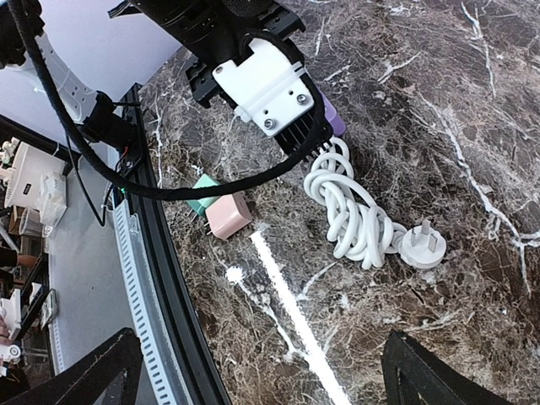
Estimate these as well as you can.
**Distance between end-effector fingertips and the white plug?
A) 8.8 inches B) 5.9 inches**
B

